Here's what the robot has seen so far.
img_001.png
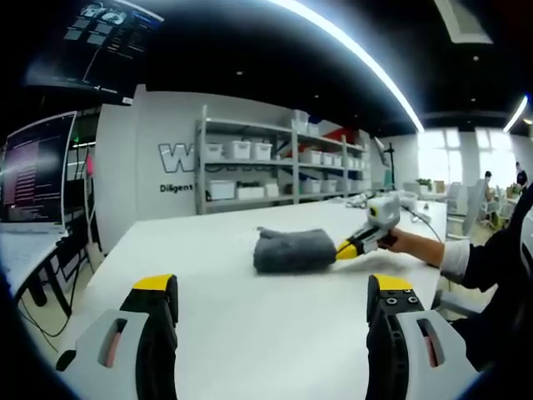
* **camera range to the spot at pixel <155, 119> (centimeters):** 234
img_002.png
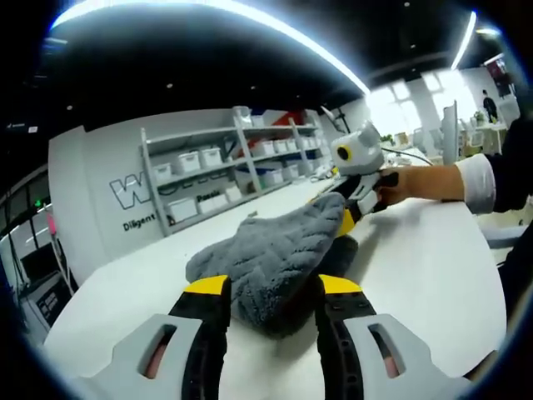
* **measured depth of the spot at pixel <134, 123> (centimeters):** 224
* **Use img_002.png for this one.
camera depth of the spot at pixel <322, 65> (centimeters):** 302
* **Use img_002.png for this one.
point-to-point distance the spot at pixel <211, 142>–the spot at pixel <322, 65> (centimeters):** 302
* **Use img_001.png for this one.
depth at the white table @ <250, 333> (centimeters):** 20
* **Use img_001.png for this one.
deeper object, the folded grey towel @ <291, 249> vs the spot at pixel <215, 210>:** spot at pixel <215, 210>
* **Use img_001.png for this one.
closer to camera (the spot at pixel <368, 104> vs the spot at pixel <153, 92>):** spot at pixel <153, 92>
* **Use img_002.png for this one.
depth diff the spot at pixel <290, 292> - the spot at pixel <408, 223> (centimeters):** -9
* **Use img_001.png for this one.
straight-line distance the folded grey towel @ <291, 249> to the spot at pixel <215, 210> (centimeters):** 284
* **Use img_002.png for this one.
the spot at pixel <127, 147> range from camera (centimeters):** 217
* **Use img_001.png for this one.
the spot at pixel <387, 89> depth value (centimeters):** 266
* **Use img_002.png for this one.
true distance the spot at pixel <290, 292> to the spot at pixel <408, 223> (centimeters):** 23
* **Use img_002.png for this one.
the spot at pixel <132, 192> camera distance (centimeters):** 218
